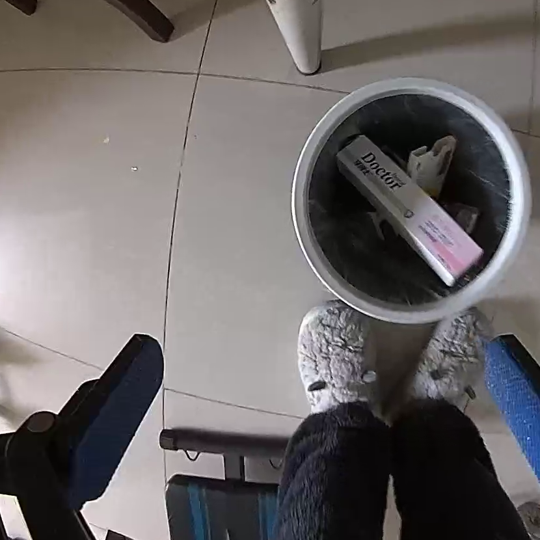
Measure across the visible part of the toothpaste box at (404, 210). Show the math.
Real size ≈ 5.0 cm
Endpoints: (391, 223), (424, 192)
Apparent size = √((424 − 391)² + (223 − 192)²) = 45 px
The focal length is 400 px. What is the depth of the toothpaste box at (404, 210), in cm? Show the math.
Distance = focal length × real size / apparent size = 400 × 5.0 / 45 = 44.4 cm
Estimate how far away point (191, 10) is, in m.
0.611
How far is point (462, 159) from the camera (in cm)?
45.9
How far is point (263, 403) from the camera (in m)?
0.673
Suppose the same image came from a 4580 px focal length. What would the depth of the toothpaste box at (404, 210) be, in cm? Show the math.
Distance = focal length × real size / apparent size = 4580 × 5.0 / 45 = 508.9 cm
